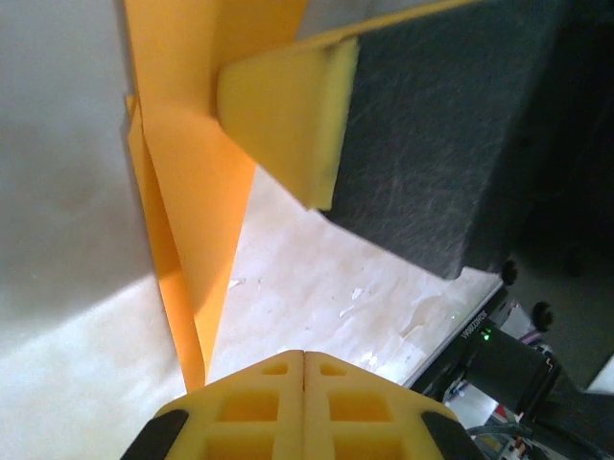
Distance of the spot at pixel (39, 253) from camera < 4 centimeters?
no

